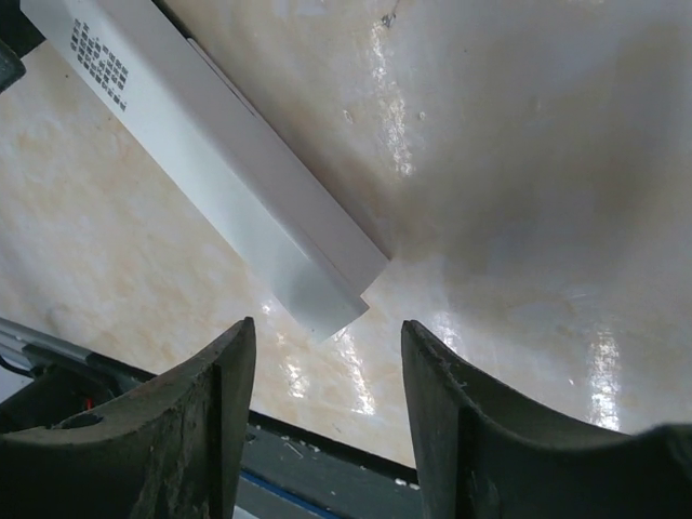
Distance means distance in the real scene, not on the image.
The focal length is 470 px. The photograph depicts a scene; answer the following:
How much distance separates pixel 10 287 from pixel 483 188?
0.481m

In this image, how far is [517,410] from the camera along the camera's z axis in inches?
3.11

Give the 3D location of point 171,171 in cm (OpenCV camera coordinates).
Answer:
(-5.8, -2.9, 15.3)

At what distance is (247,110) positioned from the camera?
0.496 feet

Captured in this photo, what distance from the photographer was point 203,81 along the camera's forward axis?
145 millimetres

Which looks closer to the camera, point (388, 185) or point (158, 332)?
point (388, 185)

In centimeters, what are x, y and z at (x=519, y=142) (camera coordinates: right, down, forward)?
(4.3, -2.9, 11.5)

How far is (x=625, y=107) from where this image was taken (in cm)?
9.9

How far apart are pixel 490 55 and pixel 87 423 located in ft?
0.359

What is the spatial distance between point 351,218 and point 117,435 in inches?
4.29

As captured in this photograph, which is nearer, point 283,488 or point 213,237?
point 213,237

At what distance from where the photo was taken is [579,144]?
0.108 meters

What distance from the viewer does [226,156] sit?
0.138 meters

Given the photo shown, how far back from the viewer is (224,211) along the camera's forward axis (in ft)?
0.490

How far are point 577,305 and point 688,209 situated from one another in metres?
0.037

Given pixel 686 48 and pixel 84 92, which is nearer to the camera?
pixel 686 48

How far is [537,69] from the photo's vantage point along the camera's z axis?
0.343 ft

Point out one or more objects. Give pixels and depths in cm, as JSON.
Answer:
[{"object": "remote control", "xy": [208, 151], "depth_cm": 14.0}]
